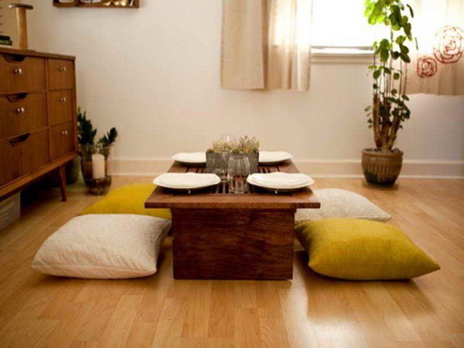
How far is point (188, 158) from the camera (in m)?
2.816
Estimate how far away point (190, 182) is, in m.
2.258
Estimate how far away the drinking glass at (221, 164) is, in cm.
255.3
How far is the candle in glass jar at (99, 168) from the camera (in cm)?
357.0
